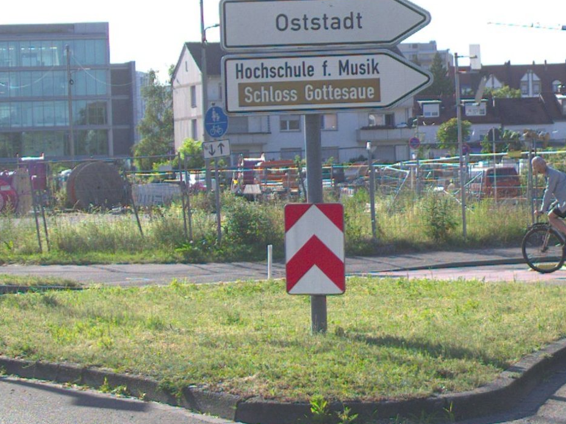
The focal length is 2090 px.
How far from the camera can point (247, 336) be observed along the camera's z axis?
55.3 feet

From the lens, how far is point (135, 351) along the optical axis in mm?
16511

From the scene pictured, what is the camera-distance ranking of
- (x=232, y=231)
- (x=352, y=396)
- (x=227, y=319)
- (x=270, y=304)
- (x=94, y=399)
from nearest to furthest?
(x=352, y=396)
(x=94, y=399)
(x=227, y=319)
(x=270, y=304)
(x=232, y=231)

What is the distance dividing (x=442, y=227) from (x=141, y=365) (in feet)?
76.9

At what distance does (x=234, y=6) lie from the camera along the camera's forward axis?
1701 centimetres

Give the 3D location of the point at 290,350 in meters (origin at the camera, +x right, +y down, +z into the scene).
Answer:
(0.06, 1.03, 15.64)

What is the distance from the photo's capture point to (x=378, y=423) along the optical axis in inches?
501

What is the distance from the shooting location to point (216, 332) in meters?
17.0

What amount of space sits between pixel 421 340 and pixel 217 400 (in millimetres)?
2430

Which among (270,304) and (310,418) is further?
(270,304)

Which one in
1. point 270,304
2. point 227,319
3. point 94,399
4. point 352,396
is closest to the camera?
point 352,396

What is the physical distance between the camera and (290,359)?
14.7m

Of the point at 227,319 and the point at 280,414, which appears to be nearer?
the point at 280,414

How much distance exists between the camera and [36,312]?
20585 mm

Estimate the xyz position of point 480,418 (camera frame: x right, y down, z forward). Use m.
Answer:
(1.22, 1.27, 12.90)

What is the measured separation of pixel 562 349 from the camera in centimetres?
1560

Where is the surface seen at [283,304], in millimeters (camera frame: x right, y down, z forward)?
(9, 934, 21212)

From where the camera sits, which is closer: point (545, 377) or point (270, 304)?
point (545, 377)

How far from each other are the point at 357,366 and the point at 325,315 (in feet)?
17.1

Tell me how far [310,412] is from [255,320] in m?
6.22

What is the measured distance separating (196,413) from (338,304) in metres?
7.52

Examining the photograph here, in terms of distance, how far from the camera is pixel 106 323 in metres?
18.6

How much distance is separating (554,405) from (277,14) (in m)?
5.12
